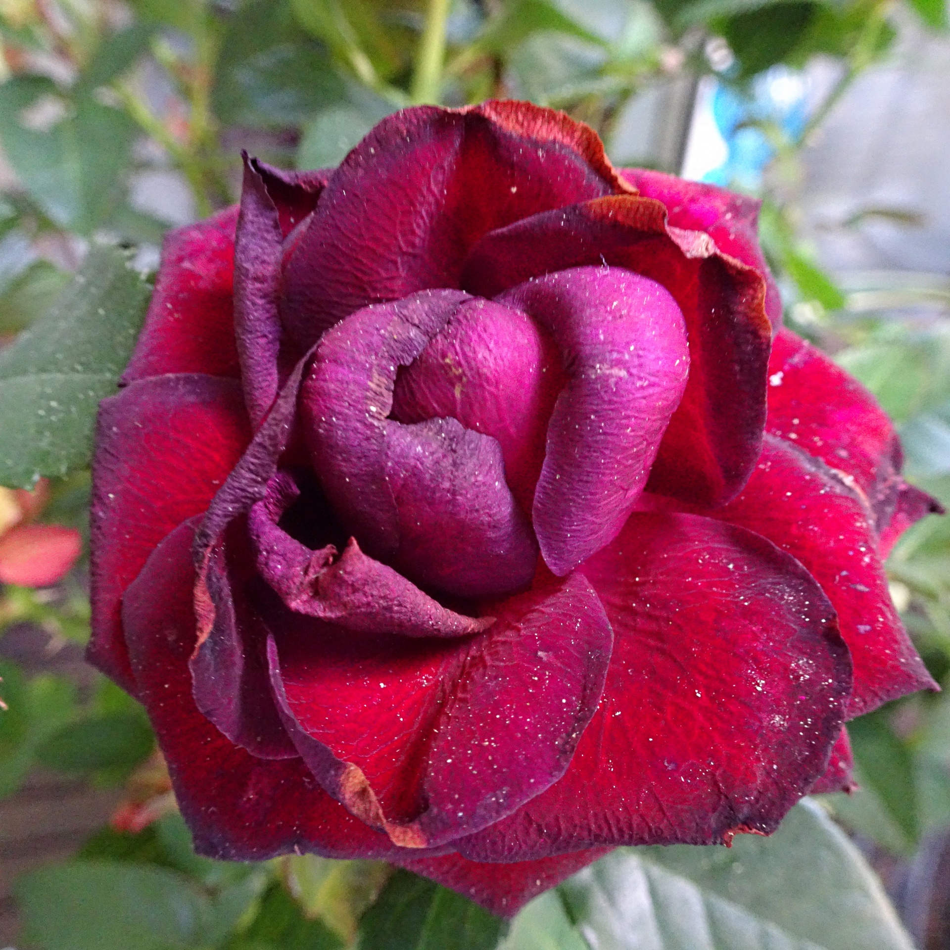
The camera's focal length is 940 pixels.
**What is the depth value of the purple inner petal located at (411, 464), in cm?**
Maybe 9.4 cm.

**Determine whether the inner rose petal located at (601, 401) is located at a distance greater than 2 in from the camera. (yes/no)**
Yes.

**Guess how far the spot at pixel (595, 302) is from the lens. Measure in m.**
Around 0.092 m.

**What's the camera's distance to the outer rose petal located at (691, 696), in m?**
Depth: 0.093 m.

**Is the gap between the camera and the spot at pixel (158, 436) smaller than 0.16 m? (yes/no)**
Yes.

